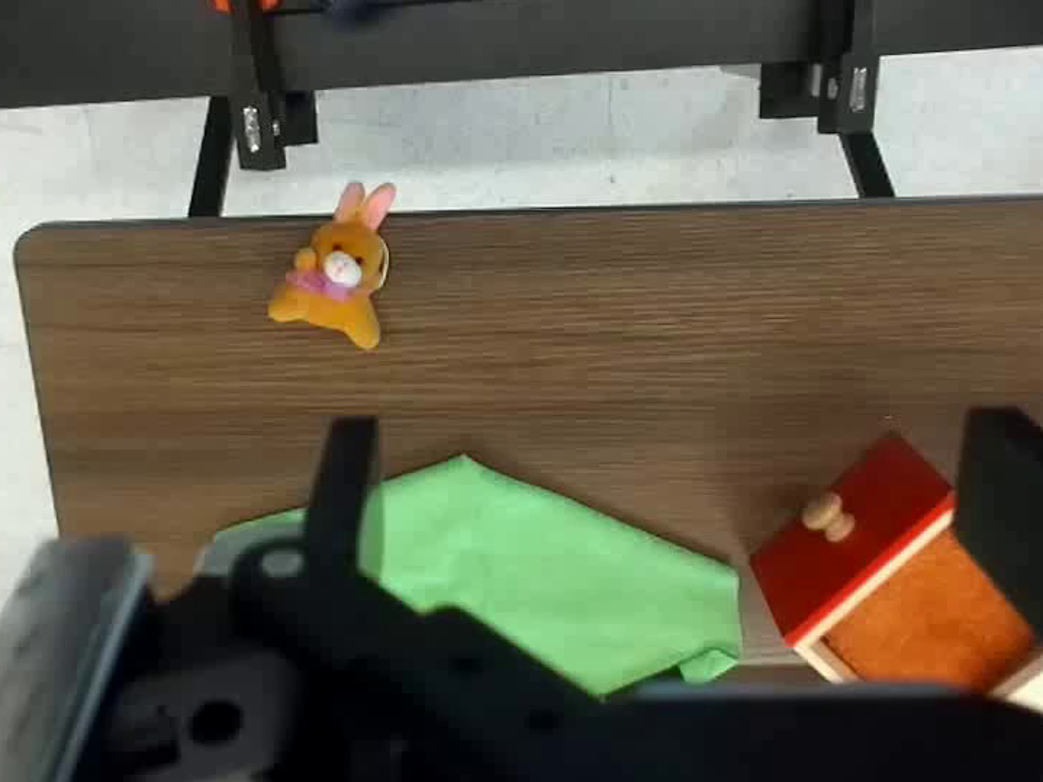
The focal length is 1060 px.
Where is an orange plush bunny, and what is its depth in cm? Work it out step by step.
Pixel: (337, 283)
Opposite edges: (295, 256), (387, 268)
Size in pixels = √((387 − 295)² + (268 − 256)²) = 93 px
True size ≈ 4.8 cm
Distance from the camera = focal length × true size / size in pixels = 1060 × 4.8 / 93 = 54.7 cm
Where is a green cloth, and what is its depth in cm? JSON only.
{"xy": [553, 581], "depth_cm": 63.4}
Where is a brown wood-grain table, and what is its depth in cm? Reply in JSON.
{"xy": [656, 321], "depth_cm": 59.4}
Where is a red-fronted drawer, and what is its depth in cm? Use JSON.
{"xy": [872, 538], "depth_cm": 57.9}
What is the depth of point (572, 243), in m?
0.567
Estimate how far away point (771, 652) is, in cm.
67.0
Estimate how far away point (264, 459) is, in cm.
61.5
